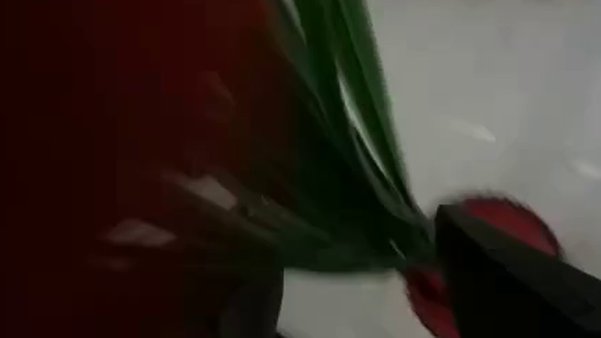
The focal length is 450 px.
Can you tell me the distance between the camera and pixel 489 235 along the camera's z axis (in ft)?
0.277

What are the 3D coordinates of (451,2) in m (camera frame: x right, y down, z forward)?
(0.100, -0.111, 0.289)

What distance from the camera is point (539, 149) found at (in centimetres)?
23.6

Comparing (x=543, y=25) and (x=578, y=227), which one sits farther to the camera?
(x=543, y=25)

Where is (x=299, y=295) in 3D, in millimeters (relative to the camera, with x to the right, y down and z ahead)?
(0, 82, 297)

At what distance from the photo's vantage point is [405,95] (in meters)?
0.290

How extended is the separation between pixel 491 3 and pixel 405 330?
204 millimetres

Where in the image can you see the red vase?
(516,220)

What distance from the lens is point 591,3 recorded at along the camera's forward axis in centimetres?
23.9

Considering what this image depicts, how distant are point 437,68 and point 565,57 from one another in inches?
2.87

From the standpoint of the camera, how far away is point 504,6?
268mm

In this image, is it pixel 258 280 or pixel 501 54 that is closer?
pixel 258 280

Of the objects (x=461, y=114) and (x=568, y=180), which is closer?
(x=568, y=180)

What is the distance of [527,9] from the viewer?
25.9cm

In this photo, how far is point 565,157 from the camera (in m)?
0.228

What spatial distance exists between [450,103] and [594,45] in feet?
0.270

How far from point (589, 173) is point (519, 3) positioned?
11.2 cm

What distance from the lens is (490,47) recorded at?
0.266 m
